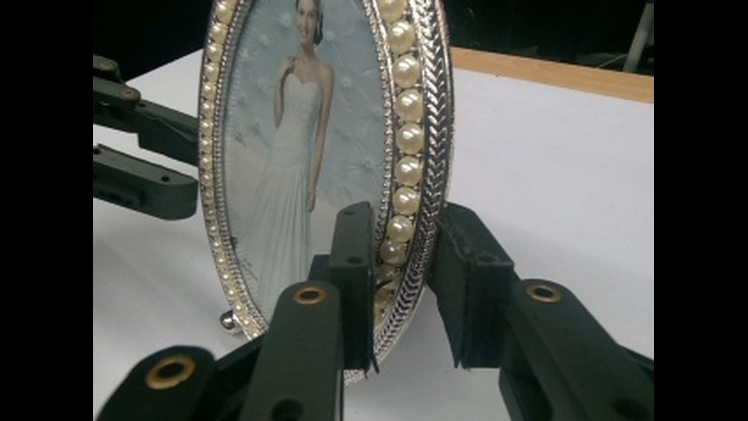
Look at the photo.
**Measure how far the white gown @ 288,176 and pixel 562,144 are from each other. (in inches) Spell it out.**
nine inches

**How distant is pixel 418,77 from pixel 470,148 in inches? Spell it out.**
eight inches

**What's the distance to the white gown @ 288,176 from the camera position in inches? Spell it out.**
six inches

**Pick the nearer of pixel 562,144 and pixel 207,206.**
pixel 207,206

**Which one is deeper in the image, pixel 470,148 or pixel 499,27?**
pixel 499,27

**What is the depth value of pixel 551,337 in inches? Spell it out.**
two inches

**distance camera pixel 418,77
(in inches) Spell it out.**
three inches

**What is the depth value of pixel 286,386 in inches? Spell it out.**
two inches

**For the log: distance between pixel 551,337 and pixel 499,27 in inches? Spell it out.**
seventy inches

